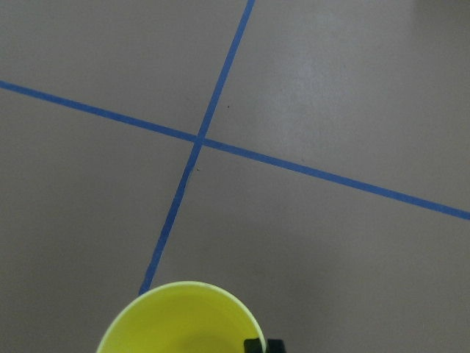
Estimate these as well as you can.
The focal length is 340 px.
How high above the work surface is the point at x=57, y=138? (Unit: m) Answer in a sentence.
Measured up from the work surface, the point at x=57, y=138 is at 0.000 meters.
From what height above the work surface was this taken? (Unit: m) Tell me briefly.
The lens's height over the work surface is 0.403 meters.
